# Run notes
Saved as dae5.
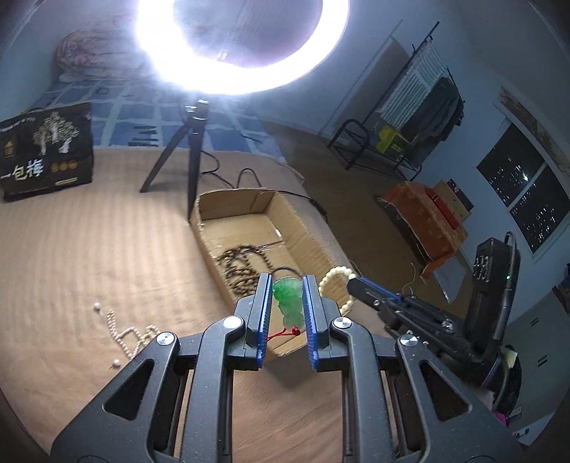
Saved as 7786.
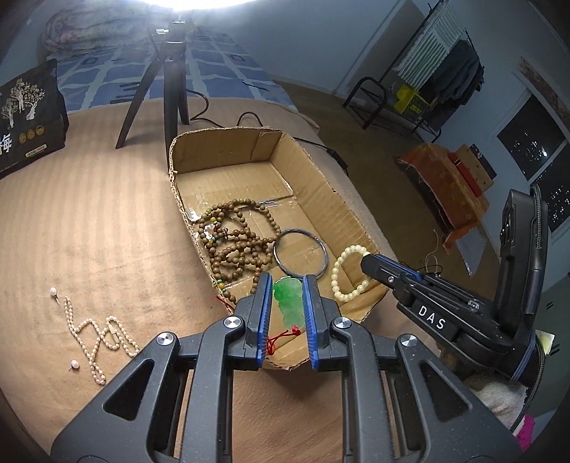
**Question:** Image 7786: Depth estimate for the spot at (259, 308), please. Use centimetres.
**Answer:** 8.8 centimetres or so.

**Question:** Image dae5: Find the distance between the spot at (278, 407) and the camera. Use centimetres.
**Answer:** Maybe 21.9 centimetres.

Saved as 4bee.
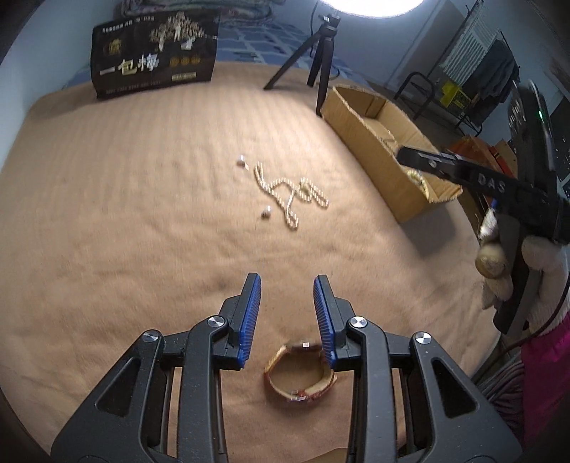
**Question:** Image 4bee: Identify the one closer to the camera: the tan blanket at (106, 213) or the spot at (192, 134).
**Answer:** The tan blanket at (106, 213) is nearer the lens.

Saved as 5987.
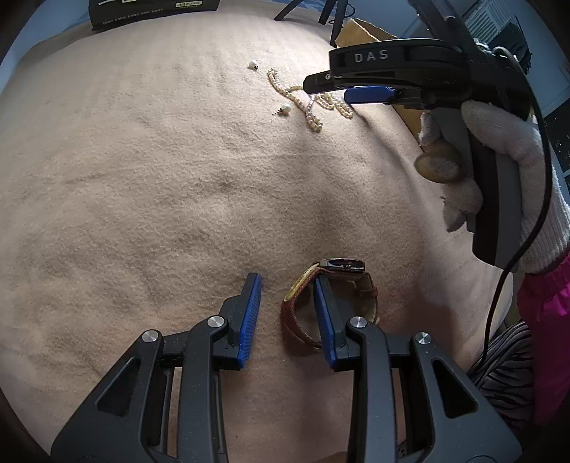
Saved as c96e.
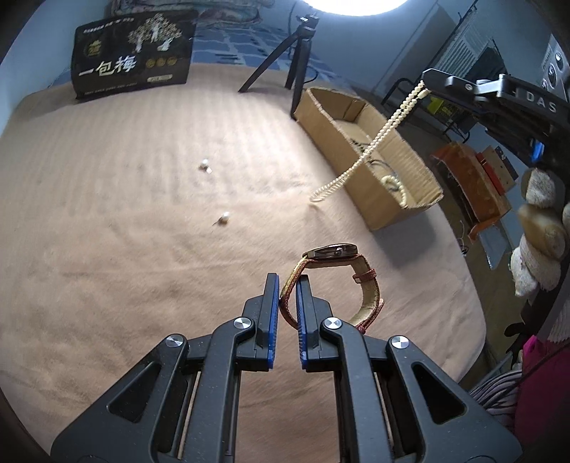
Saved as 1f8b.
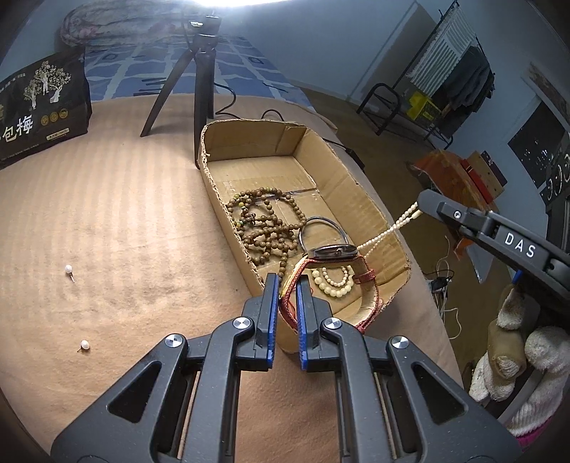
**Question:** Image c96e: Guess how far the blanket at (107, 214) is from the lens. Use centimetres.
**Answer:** The camera is 16.9 centimetres from the blanket at (107, 214).

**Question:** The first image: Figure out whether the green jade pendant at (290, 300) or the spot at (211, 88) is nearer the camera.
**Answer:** Pretty sure it's the green jade pendant at (290, 300).

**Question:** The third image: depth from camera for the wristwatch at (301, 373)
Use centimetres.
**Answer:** It's about 16.2 centimetres away.

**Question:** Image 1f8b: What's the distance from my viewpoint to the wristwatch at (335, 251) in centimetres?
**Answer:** The depth is 11.9 centimetres.

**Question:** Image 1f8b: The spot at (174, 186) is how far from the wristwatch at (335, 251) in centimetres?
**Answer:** 21.2 centimetres or so.

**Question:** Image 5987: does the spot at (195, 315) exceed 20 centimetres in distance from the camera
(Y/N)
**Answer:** N.

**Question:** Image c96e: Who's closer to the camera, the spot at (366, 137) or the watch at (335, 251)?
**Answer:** The watch at (335, 251) is the nearer one.

